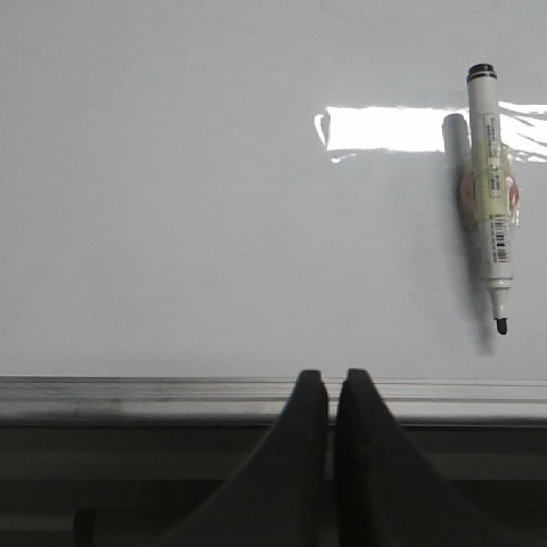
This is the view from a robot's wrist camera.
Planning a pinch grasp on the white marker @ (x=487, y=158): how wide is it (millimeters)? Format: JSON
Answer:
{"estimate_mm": 17}
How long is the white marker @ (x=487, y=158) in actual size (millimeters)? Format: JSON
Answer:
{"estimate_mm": 139}
